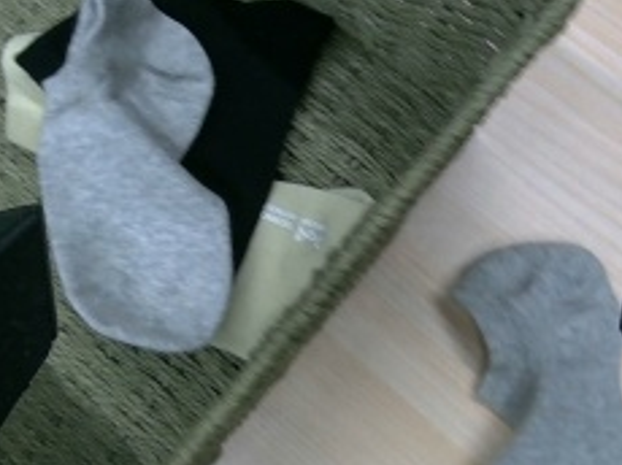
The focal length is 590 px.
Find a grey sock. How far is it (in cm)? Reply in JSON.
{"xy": [536, 293], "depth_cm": 23.8}
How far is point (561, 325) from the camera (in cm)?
23.3
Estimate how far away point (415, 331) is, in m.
0.260
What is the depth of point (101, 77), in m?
0.228
